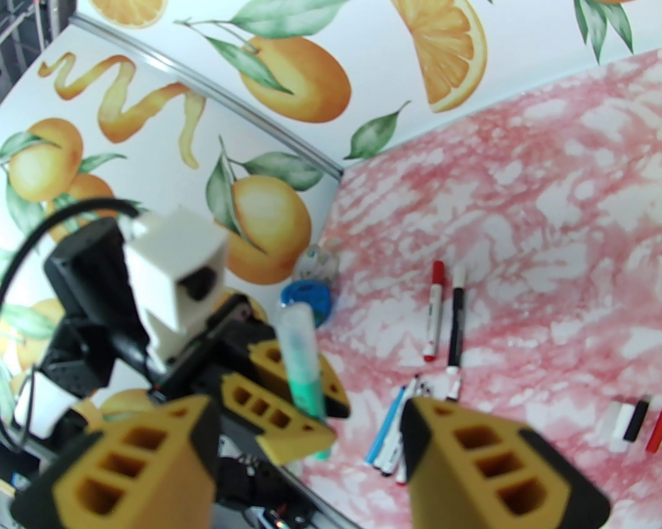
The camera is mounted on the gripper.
Estimate the distance from the camera to the red cap at [437, 268]. Reply in plain English.
The depth at the red cap at [437, 268] is 45.9 centimeters.

lateral delta fingertips to the red cap at [437, 268]
Reply in plain English.
The horizontal offset in the image from the tool tip to the red cap at [437, 268] is 17.4 centimeters to the right.

